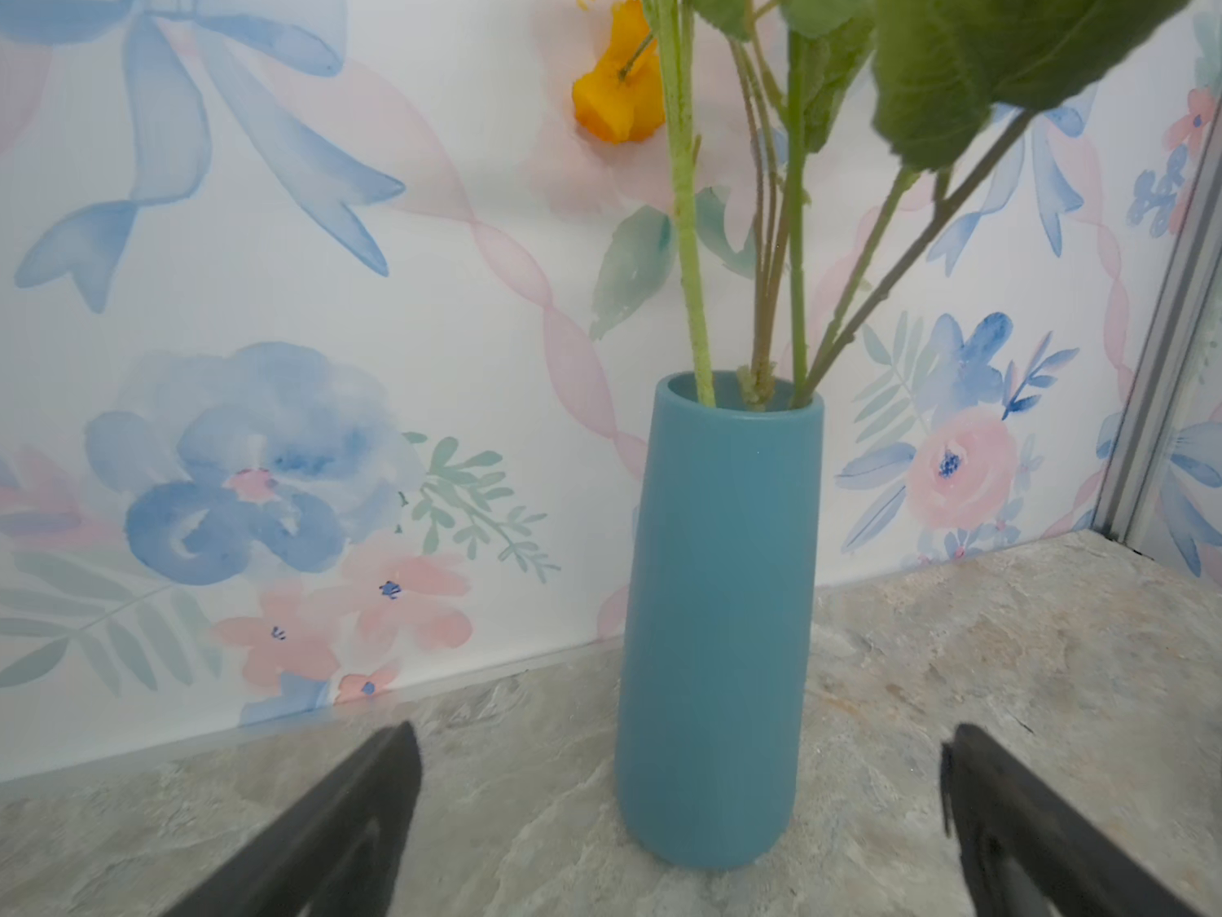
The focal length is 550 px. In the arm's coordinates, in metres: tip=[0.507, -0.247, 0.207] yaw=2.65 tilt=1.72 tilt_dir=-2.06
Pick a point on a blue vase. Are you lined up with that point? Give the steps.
Blue vase: at (731, 480)
Spot straight below the gripper: below the image
Error right in the image ≈ 0.023 m
Error up in the image ≈ 0.121 m
Image right, in the arm's axes = (cos(yaw), sin(yaw)) = (cos(2.65), sin(2.65)) = (-0.882, 0.472)
Image up, in the arm's axes = (-sin(yaw), cos(yaw)) = (-0.472, -0.882)
Move = error right × image right + error up × image up = 0.023 × (-0.882, 0.472) + 0.121 × (-0.472, -0.882) = (-0.077, -0.096) m
Goal = tip + move = (0.507, -0.247) + (-0.077, -0.096) = (0.430, -0.343) m
Length of the move = √((-0.077)² + (-0.096)²) = 0.123 m
Lined up (within 0.02 m)? 0.123 ≥ 0.02, so no
